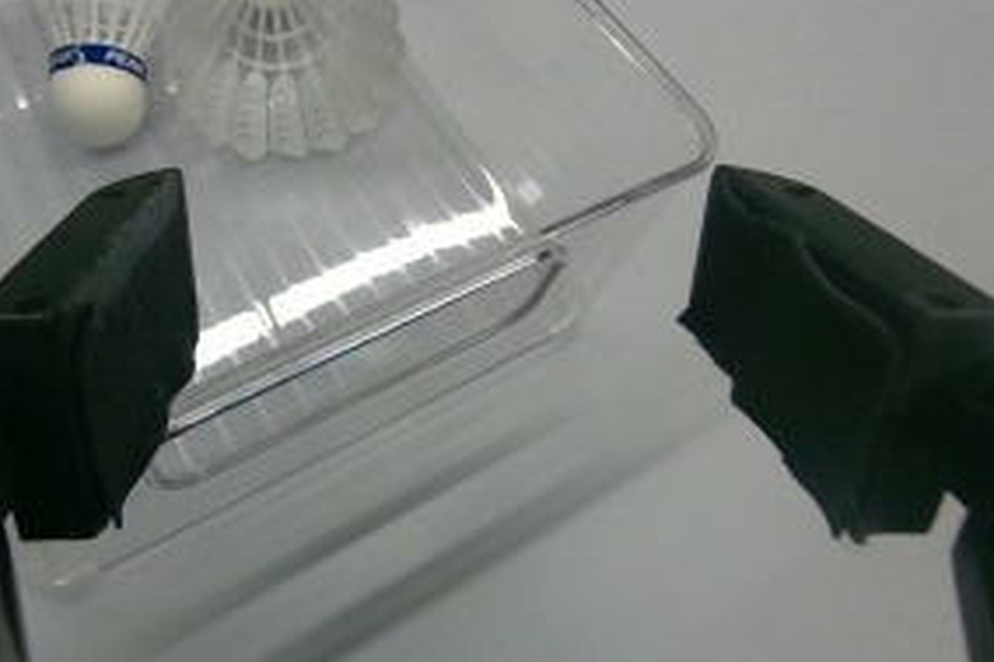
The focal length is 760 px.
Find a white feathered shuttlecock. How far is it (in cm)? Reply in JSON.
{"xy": [285, 54], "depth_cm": 23.8}
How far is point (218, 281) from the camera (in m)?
0.204
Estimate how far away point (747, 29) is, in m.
0.282
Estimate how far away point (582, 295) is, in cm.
21.5
